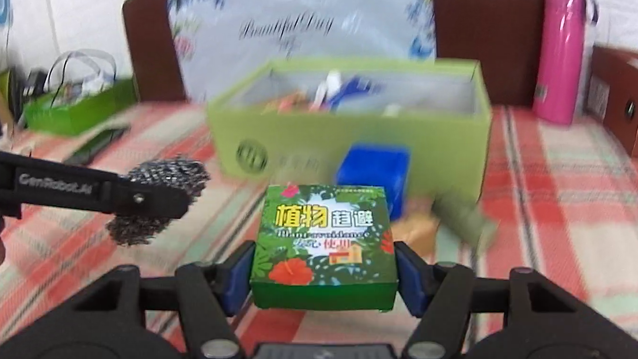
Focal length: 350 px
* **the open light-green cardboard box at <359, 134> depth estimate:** 308 mm
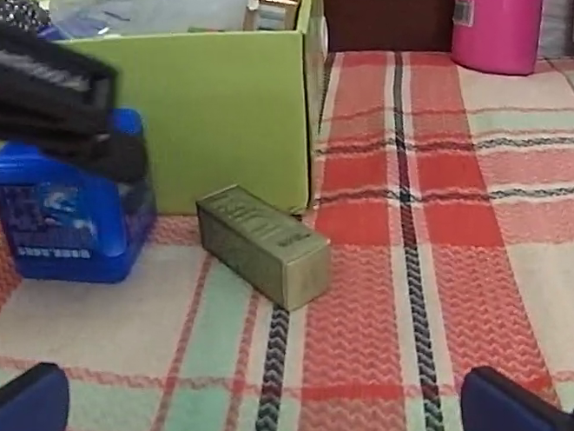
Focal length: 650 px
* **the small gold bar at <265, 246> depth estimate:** 237 mm
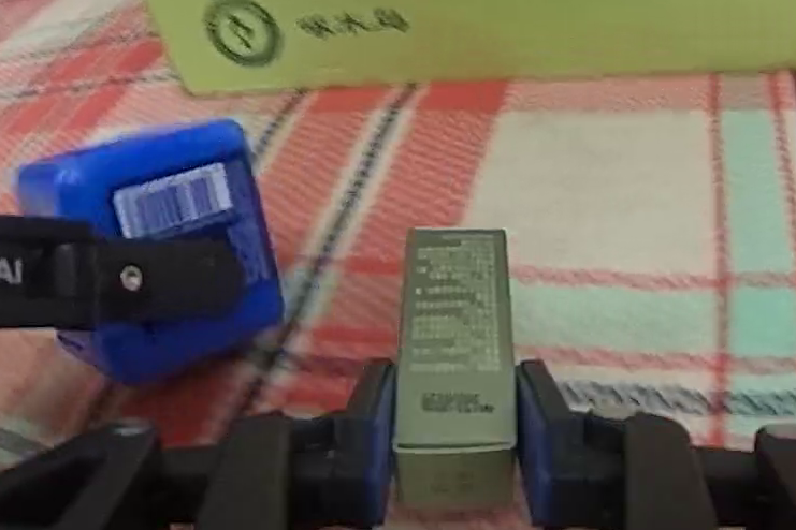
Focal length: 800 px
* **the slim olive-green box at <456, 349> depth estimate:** 136 mm
